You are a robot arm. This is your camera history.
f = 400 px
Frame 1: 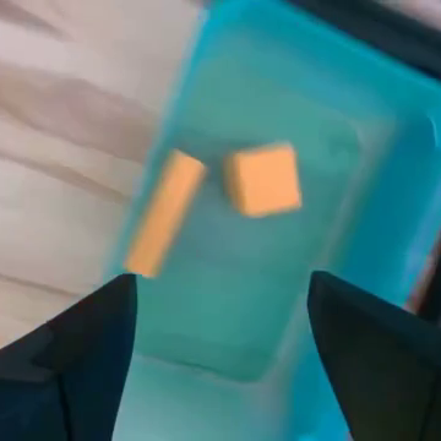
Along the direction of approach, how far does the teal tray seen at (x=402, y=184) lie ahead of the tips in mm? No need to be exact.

114 mm

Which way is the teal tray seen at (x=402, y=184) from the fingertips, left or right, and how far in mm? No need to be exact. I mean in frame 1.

107 mm to the right

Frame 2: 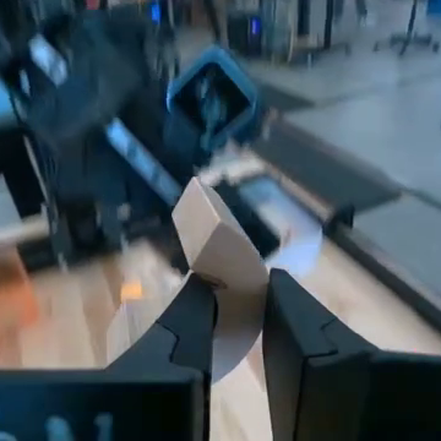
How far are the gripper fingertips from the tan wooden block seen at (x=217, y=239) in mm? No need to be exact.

19 mm

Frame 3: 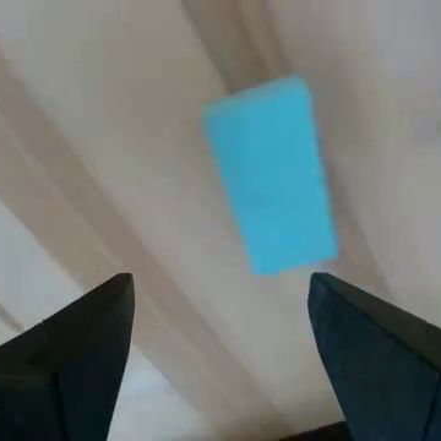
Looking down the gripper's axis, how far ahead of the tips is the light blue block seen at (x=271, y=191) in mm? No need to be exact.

19 mm

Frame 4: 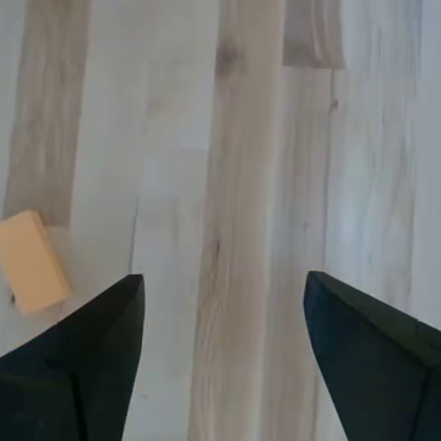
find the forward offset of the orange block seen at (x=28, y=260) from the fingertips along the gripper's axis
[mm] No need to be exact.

127 mm

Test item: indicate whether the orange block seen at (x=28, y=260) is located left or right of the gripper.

left

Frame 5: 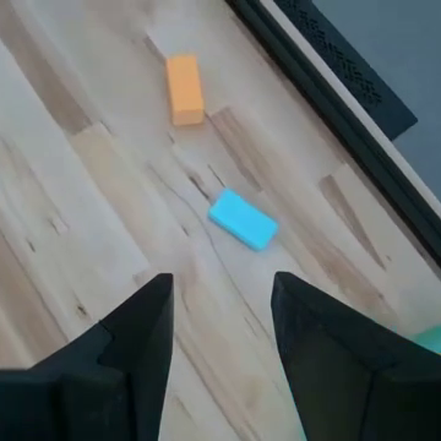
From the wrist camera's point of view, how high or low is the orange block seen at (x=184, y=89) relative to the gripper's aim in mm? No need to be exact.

41 mm up

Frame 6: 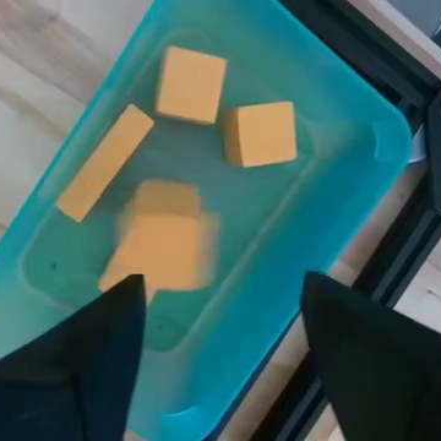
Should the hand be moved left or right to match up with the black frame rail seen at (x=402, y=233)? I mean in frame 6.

right

